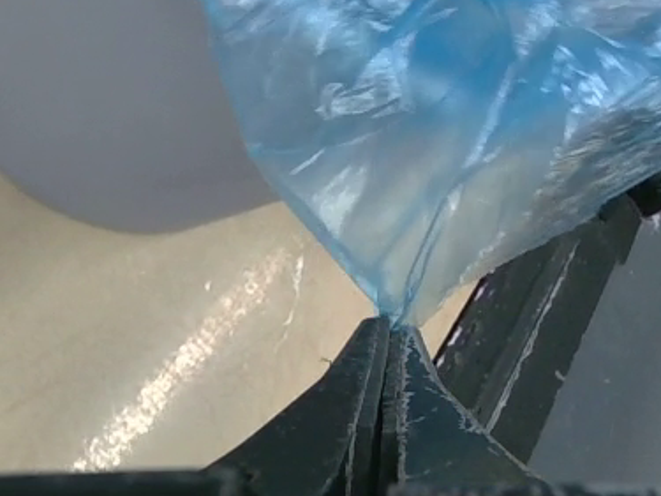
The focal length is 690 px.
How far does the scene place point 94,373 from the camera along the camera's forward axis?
1.211 feet

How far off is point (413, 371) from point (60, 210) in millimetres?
301

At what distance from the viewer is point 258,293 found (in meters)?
0.42

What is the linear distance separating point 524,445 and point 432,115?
16.96 inches

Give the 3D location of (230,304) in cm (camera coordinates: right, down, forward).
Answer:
(-5.7, 3.3, 41.4)

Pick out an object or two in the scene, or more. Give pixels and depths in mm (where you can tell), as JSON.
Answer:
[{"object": "bin wall", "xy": [46, 59], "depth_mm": 235}, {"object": "film", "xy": [469, 59]}]

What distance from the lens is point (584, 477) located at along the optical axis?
543mm

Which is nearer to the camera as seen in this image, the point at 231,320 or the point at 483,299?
the point at 231,320

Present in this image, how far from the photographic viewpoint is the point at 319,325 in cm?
44.5

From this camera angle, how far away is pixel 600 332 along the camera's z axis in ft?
1.93

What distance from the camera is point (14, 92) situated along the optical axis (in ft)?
0.90

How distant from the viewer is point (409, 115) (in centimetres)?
14.0

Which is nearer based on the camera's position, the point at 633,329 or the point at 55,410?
the point at 55,410

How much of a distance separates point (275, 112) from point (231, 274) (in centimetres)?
28.4

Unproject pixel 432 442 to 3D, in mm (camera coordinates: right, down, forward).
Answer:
(13, 24, 84)

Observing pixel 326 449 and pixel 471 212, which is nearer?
pixel 326 449

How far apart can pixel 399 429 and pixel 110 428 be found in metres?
0.31

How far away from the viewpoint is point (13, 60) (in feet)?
0.83
